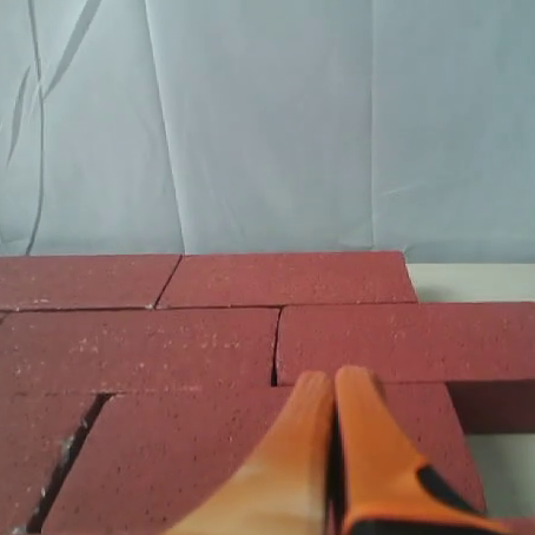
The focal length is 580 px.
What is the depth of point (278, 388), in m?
0.411
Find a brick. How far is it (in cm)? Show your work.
Location: (350, 277)
Opposite edges: (169, 281), (407, 277)
Apparent span = sqrt((407 - 169)^2 + (281 - 277)^2) = 238 px
Real span ≈ 23.2 cm
Distance = focal length * real span / apparent span = 580 * 23.2 / 238 = 56.5 cm
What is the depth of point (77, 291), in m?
0.546
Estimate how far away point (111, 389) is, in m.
0.413
